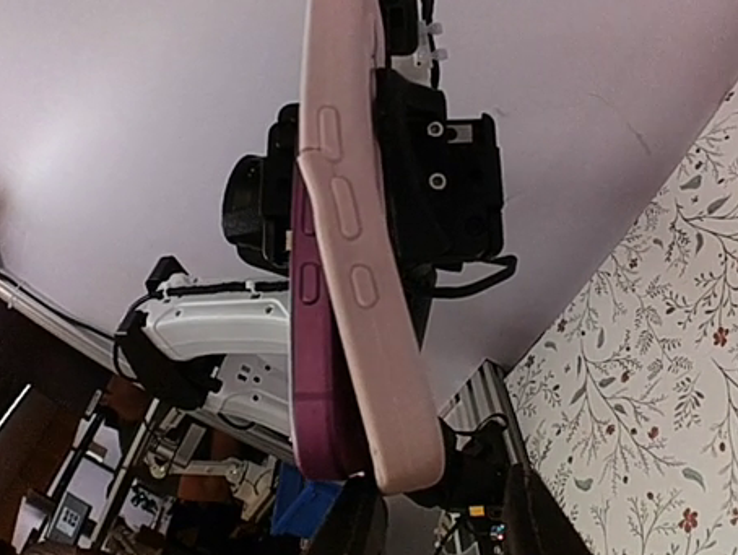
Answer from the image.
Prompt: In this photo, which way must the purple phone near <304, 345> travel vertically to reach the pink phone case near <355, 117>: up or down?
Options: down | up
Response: up

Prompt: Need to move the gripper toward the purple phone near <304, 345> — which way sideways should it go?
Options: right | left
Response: left

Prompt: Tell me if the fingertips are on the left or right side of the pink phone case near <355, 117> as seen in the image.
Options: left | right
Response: right

